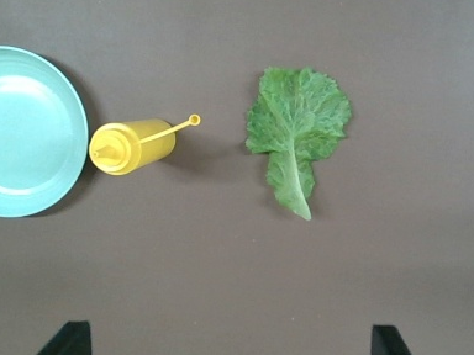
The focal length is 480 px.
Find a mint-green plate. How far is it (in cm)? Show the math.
Location: (5, 126)
Endpoints: (3, 46), (3, 216)
Span in pixels = 216 - 46 = 170 px
True span ≈ 19.8 cm
Distance from the camera = focal length * true span / span in pixels = 480 * 19.8 / 170 = 55.9 cm
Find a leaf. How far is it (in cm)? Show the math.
Location: (301, 111)
Endpoints: (270, 184), (317, 71)
Span in pixels = sqrt((317 - 270)^2 + (184 - 71)^2) = 122 px
True span ≈ 13.9 cm
Distance from the camera = focal length * true span / span in pixels = 480 * 13.9 / 122 = 54.7 cm
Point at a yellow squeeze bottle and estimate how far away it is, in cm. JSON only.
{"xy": [125, 147], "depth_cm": 41.8}
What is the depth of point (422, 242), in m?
0.572
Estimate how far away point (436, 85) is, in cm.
54.9
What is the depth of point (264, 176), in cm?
57.0
